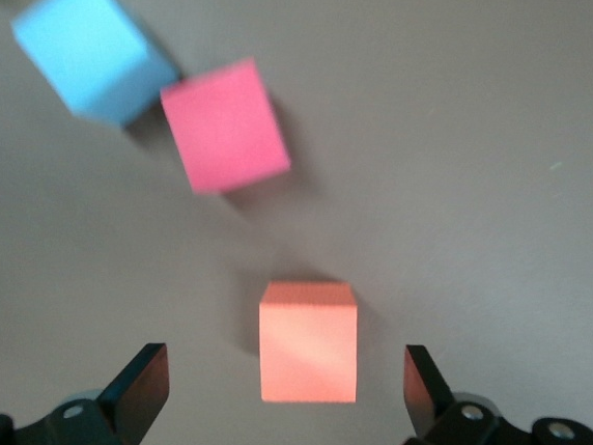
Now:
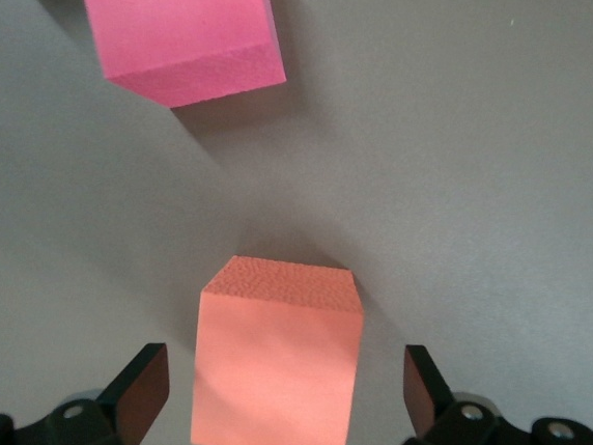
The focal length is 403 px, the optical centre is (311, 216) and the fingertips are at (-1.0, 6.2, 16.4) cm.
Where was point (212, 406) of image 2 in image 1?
[273, 375]
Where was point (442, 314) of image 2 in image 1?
[424, 312]
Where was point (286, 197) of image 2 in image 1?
[298, 239]
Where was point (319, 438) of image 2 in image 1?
[339, 388]
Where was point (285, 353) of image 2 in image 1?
[313, 337]
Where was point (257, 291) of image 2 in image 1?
[292, 301]
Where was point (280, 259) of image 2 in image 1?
[300, 280]
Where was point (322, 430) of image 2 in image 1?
[340, 384]
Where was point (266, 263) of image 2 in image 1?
[293, 284]
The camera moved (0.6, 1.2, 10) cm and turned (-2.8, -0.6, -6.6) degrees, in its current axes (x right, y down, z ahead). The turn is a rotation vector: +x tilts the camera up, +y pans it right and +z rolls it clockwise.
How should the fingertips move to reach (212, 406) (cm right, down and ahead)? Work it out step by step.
Match in image 1: (273, 375)
Lens distortion: small
Corrected for the turn = (273, 375) rotated by (2.8, 0.6, 6.6) degrees = (261, 347)
Shift in y = 347 - 406 = -59 px
Pixels from centre = 347 - 216 = 131 px
Depth = (focal length * move down - pixels from centre * move ahead) / shift = (403 * 1.2 - 131 * 10) / (-59) = (483.6 - 1310) / (-59) = -826.4 / (-59) = 14.0 cm
Right of the camera = (x - centre x) * depth / focal length = (212 - 311) * 14.0 / 403 = -3.4 cm
Down from the camera = (y - centre y) * depth / focal length = (406 - 216) * 14.0 / 403 = 6.6 cm
Offset = (right, down, depth) - fingertips = (-3.4, 6.6, 14.0) - (-1.0, 6.2, 16.4) = (-2.4, 0.4, -2.4) cm
Would the fingertips close on that exact spot? maybe
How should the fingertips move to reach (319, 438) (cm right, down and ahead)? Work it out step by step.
Match in image 1: (339, 388)
Lens distortion: small
Corrected for the turn = (339, 388) rotated by (2.8, 0.6, 6.6) degrees = (324, 368)
Shift in y = 368 - 438 = -70 px
Pixels from centre = 368 - 216 = 152 px
Depth = (focal length * move down - pixels from centre * move ahead) / shift = (403 * 1.2 - 152 * 10) / (-70) = (483.6 - 1520) / (-70) = -1036.4 / (-70) = 14.8 cm
Right of the camera = (x - centre x) * depth / focal length = (319 - 311) * 14.8 / 403 = 0.3 cm
Down from the camera = (y - centre y) * depth / focal length = (438 - 216) * 14.8 / 403 = 8.2 cm
Offset = (right, down, depth) - fingertips = (0.3, 8.2, 14.8) - (-1.0, 6.2, 16.4) = (1.3, 2.0, -1.6) cm
Would the fingertips close on that exact spot? no
